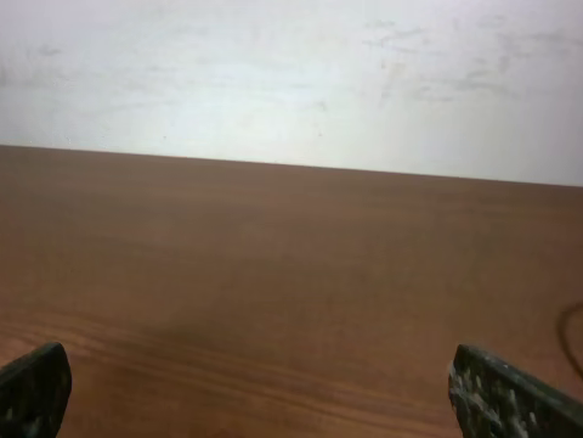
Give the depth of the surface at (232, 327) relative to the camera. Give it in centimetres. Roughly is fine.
Roughly 34 cm from the viewpoint.

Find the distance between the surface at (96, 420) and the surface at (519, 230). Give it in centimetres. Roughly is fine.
Best guess: 48 cm.

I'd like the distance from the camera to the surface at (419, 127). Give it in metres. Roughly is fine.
About 0.58 m from the camera.

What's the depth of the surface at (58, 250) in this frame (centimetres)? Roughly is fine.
Its depth is about 44 cm.

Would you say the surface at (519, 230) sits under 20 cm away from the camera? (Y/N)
N

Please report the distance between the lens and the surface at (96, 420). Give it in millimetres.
262 mm, roughly.

